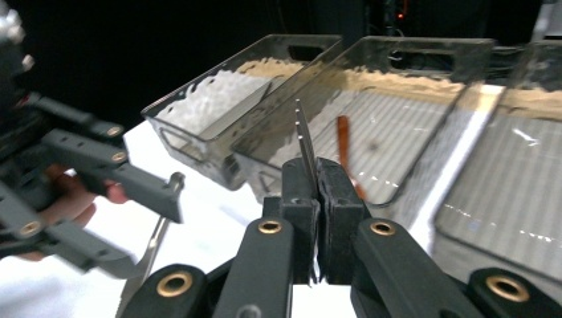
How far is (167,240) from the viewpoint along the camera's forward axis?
0.304 m

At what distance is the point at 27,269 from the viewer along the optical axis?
323 millimetres

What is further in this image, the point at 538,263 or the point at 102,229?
the point at 102,229

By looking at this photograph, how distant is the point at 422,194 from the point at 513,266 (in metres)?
0.120

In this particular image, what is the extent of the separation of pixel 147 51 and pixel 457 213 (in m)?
0.968

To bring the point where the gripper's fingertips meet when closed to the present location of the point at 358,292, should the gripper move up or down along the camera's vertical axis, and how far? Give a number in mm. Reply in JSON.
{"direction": "down", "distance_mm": 27}

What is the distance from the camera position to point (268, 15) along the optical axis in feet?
4.324

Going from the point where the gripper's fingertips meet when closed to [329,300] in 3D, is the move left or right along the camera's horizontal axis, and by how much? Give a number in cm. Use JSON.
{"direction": "right", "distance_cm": 2.8}

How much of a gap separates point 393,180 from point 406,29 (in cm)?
169.3

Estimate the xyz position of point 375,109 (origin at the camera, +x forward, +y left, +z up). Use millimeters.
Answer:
(386, -127, 66)

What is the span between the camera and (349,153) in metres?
0.333

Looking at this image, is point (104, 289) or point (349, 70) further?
point (349, 70)

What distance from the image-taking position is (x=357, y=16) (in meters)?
1.263

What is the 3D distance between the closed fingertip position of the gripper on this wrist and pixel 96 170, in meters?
0.133

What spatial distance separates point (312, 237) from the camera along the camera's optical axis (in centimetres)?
7.4

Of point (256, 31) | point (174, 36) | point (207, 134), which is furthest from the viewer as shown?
point (256, 31)

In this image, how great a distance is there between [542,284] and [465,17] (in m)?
1.452

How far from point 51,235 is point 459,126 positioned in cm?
32.6

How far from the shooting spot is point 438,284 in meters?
0.051

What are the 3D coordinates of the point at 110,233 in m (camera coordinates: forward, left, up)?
(0.333, 0.198, -0.087)

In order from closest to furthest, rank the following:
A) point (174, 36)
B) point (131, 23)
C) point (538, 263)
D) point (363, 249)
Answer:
point (363, 249) → point (538, 263) → point (131, 23) → point (174, 36)

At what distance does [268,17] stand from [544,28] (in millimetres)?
1171

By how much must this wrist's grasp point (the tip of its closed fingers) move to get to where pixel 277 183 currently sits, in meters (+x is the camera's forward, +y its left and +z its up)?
(0.138, 0.011, -0.015)

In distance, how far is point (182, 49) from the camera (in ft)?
3.335

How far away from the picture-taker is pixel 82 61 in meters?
0.777

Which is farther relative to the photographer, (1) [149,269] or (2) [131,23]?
(2) [131,23]

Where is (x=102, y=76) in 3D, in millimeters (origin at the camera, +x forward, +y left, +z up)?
(823, 512, 238)
